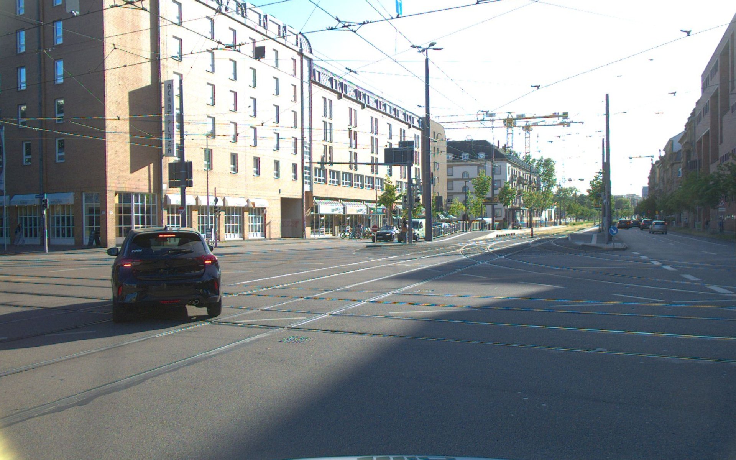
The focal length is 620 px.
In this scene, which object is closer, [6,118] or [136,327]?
[136,327]

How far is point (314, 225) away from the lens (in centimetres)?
7476

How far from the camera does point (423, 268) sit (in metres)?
18.1

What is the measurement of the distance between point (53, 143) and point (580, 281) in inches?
1729

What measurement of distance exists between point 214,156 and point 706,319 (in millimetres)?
50117

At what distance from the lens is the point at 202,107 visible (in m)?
53.1

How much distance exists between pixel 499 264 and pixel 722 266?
6615 mm

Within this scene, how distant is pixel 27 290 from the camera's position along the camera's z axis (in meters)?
12.7

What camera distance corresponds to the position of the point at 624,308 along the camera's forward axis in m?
10.3

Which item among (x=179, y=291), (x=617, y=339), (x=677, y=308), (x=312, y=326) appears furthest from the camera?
(x=677, y=308)

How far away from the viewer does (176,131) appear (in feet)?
159

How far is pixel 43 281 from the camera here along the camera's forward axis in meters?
14.5

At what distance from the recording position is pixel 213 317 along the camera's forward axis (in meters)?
9.35

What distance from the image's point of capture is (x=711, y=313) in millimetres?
9677

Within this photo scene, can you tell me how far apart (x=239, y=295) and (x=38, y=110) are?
43.0 meters

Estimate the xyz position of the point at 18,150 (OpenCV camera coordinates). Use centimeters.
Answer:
(-2780, -563, 4841)

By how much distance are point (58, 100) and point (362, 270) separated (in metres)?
38.2

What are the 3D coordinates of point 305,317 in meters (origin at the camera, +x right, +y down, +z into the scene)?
(-1.04, 1.32, 9.35)

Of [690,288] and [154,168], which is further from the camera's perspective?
[154,168]

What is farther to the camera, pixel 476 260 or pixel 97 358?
pixel 476 260

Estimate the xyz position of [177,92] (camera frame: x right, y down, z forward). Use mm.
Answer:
(-15960, -10322, 50263)

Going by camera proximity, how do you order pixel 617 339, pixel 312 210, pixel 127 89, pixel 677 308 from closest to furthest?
pixel 617 339 → pixel 677 308 → pixel 127 89 → pixel 312 210

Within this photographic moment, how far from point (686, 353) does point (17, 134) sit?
5257 centimetres
